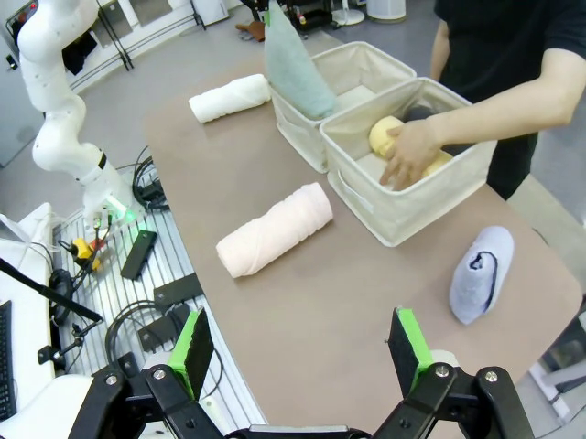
Operator: Judging from the image, how far is the white roll at (249, 91) from the pink terry roll at (251, 247)?
Options: 30.9 centimetres | 48.3 centimetres
Robot: 48.3 centimetres
Operator: Could you tell me the width of the pink terry roll at (251, 247)?
Options: 5.0 centimetres | 7.4 centimetres | 3.4 centimetres | 11.0 centimetres
Robot: 7.4 centimetres
Operator: Let me know the length of the pink terry roll at (251, 247).
Options: 45.9 centimetres | 10.0 centimetres | 21.4 centimetres
Robot: 21.4 centimetres
